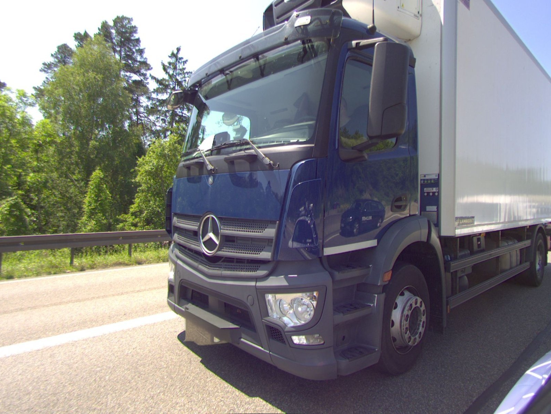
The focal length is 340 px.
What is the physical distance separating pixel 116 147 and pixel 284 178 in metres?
26.3

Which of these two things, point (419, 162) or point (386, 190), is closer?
point (386, 190)

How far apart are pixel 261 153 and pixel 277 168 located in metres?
0.28

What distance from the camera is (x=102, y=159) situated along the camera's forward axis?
23.8m

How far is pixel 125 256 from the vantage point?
876cm

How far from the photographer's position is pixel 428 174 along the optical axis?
3776 millimetres

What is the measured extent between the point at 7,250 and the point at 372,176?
746 centimetres

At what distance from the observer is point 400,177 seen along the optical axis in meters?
3.04

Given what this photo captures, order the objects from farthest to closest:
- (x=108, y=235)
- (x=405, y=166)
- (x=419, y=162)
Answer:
(x=108, y=235), (x=419, y=162), (x=405, y=166)

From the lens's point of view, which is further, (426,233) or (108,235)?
(108,235)

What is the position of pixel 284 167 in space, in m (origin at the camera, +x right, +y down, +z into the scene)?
(0.07, -0.29, 2.60)

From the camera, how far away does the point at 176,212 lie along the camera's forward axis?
3816 millimetres

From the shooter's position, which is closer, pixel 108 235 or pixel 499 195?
pixel 499 195

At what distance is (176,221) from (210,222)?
71 centimetres

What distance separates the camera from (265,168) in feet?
8.92

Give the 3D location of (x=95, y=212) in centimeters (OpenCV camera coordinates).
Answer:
(-968, 27, 1809)

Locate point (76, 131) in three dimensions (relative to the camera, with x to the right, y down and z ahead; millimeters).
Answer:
(-15391, -5644, 25888)

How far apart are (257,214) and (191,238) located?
1103mm

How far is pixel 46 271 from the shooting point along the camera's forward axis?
739cm

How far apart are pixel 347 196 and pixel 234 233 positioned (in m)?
1.02

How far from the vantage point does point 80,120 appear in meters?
25.7

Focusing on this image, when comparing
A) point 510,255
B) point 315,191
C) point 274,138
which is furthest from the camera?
point 510,255

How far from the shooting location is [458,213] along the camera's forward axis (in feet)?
11.8
